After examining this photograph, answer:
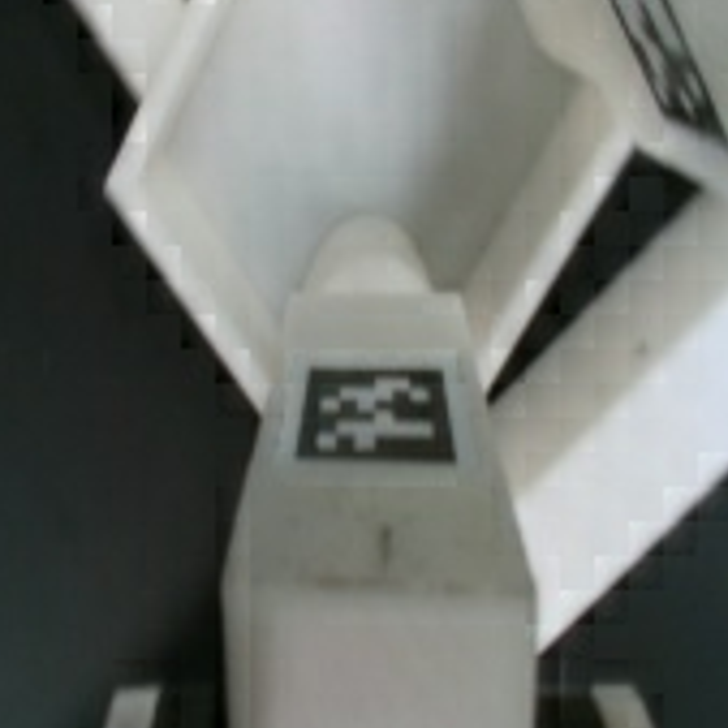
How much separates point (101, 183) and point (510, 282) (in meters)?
0.093

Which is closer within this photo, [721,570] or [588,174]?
[588,174]

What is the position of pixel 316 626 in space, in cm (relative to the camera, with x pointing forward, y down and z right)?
(6.4, 1.4, -0.5)

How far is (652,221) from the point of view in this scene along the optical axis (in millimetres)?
164

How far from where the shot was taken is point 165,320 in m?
0.161

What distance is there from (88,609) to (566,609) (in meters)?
0.117

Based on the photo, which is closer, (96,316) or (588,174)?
(588,174)

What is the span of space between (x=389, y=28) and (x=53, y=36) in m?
0.075

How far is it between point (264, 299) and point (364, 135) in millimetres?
32

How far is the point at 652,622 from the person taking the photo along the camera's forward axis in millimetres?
183

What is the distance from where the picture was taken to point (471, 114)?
0.512 feet

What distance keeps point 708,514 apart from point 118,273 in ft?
0.495

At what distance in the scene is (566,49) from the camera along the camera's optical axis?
0.141m

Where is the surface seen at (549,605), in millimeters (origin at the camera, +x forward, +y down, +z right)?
(145, 29, 39)

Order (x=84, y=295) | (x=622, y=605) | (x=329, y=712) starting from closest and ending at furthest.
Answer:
(x=329, y=712)
(x=84, y=295)
(x=622, y=605)

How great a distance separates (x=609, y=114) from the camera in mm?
137

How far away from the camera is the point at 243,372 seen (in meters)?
0.154

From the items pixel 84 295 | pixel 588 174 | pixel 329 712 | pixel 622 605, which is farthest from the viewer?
pixel 622 605

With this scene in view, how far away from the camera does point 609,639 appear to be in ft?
0.601

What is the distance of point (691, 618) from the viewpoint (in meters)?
0.184

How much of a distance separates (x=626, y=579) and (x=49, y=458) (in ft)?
0.485

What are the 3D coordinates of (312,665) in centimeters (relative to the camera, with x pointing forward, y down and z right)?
(6.5, 1.6, -0.5)
